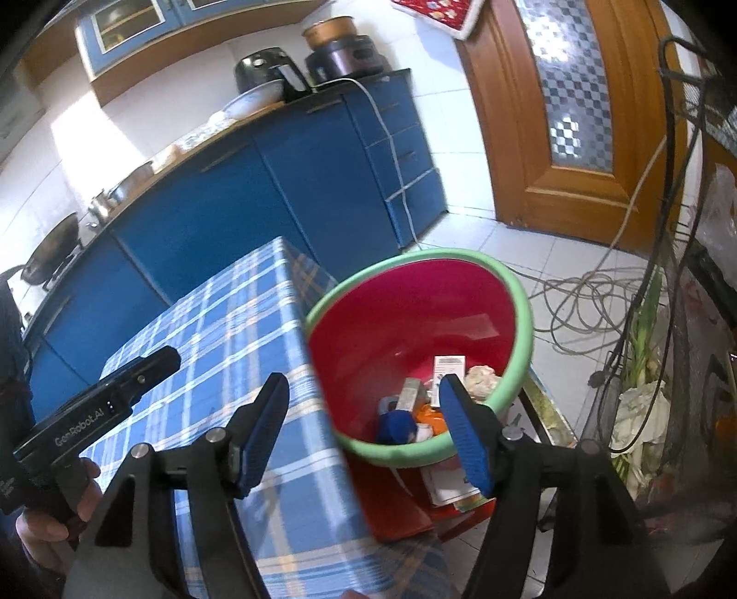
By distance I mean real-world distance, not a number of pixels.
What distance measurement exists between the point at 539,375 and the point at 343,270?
771mm

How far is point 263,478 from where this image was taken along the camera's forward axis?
0.174 meters

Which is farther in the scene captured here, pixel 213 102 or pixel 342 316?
pixel 213 102

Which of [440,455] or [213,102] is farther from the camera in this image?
[213,102]

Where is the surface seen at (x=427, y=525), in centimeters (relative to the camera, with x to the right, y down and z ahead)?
(7.2, 25.7, 25.0)

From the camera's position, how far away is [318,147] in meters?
0.830

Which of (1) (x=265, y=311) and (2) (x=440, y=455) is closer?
(2) (x=440, y=455)

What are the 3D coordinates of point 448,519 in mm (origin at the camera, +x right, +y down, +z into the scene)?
(125, 324, 323)

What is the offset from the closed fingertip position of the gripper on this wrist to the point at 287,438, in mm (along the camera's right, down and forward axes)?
(-61, 67, 65)

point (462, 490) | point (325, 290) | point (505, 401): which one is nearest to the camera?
point (505, 401)

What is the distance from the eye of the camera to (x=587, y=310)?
28.53 inches

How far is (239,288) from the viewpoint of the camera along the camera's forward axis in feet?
1.343

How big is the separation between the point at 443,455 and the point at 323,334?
8.17 inches

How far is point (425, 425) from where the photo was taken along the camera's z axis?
1.246ft

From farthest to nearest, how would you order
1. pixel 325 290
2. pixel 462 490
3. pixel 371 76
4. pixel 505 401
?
pixel 371 76
pixel 325 290
pixel 462 490
pixel 505 401

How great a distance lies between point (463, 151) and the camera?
42.85 inches

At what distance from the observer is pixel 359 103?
0.858m

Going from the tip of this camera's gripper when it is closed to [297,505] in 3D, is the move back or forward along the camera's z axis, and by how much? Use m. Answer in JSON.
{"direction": "forward", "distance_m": 0.023}

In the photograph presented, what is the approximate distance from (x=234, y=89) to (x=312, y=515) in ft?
4.905

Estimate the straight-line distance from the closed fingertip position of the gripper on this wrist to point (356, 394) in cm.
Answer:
27.9

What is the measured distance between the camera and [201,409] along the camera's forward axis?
252 mm

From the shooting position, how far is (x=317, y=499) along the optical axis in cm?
15.2

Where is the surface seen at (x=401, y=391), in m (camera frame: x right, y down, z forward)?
(0.058, 0.140, 0.437)

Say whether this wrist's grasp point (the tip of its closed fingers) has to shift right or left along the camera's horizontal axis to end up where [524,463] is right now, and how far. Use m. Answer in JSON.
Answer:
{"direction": "right", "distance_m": 0.041}

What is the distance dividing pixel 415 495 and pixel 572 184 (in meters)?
1.115

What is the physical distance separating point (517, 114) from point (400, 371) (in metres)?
0.982

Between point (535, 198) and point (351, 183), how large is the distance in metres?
0.746
